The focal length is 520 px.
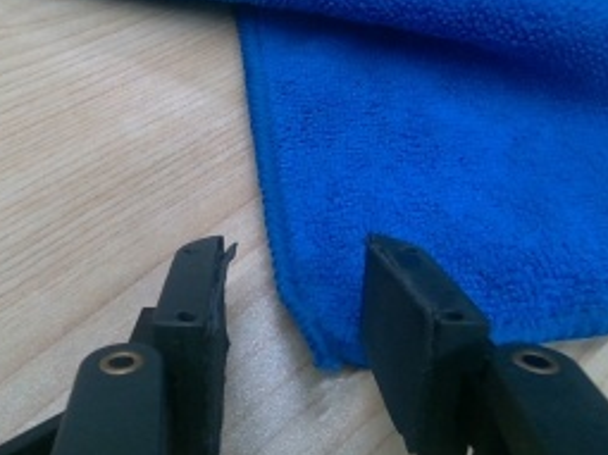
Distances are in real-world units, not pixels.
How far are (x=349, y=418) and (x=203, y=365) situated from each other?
0.144 ft

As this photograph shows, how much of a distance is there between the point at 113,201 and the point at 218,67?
54 millimetres

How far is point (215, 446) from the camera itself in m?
0.078

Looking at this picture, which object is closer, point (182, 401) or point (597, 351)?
point (182, 401)

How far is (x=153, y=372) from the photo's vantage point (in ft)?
0.211

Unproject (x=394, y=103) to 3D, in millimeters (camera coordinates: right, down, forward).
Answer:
(23, -32, 141)

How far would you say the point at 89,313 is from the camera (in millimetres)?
108

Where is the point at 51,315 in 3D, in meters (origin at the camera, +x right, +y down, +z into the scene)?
(-0.056, 0.019, 0.107)

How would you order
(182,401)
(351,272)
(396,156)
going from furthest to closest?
(396,156)
(351,272)
(182,401)

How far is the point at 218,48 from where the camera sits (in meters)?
0.156

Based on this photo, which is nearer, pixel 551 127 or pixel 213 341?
pixel 213 341

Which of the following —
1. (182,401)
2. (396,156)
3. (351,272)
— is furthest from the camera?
(396,156)

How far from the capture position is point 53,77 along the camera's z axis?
0.144 m

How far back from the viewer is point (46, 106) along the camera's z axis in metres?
0.138

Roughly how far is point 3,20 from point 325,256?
0.438 feet

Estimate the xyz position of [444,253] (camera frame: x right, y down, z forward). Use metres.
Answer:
(0.027, 0.005, 0.106)

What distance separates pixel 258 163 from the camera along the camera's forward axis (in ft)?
0.438

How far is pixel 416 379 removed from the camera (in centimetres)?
7.5

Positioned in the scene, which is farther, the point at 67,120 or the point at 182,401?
the point at 67,120

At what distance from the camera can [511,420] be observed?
6.4 cm

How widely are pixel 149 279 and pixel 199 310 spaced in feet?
0.151

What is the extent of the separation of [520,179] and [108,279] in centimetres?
9.6
